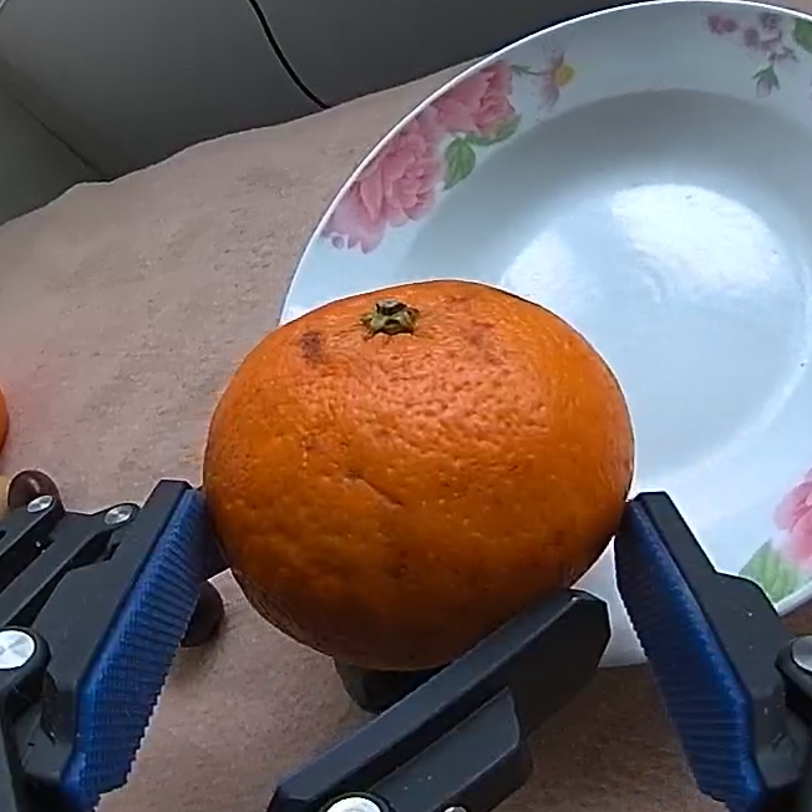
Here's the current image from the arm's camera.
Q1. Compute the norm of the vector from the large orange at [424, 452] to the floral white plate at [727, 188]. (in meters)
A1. 0.133

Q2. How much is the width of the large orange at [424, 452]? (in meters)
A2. 0.063

